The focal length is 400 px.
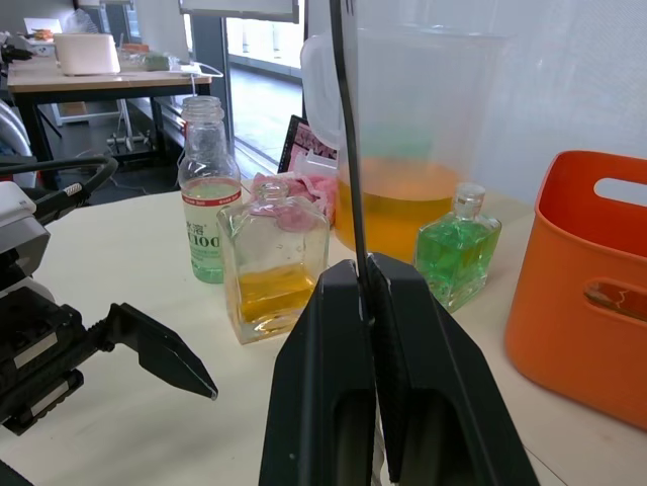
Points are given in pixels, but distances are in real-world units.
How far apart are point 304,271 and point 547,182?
9.91 inches

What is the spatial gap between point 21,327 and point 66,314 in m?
0.019

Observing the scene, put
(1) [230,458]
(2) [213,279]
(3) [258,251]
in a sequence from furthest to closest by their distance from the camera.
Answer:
1. (2) [213,279]
2. (3) [258,251]
3. (1) [230,458]

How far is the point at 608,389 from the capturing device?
0.298 meters

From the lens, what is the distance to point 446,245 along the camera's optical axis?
1.305ft

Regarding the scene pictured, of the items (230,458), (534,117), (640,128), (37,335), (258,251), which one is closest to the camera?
(37,335)

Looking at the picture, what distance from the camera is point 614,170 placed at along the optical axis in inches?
16.98

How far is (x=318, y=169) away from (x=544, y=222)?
0.425 metres

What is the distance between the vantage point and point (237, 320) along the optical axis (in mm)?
368

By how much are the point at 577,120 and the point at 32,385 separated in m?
0.821

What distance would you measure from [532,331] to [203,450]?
26.7 centimetres

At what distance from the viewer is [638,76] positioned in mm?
607

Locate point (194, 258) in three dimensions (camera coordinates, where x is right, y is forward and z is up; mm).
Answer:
(-143, 442, -21)

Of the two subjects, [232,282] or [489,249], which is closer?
[232,282]

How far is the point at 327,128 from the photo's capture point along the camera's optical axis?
49.9 cm

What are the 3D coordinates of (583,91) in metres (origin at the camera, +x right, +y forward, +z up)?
(0.449, 0.672, 0.254)

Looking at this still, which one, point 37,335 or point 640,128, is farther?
point 640,128

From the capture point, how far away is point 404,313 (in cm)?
6.8

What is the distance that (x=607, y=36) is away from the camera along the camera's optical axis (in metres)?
0.628

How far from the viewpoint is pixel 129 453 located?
271 millimetres

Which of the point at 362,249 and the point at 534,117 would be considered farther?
the point at 534,117

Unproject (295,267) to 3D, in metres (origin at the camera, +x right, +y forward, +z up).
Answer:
(-0.025, 0.362, -0.025)

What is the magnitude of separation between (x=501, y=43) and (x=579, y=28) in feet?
1.204
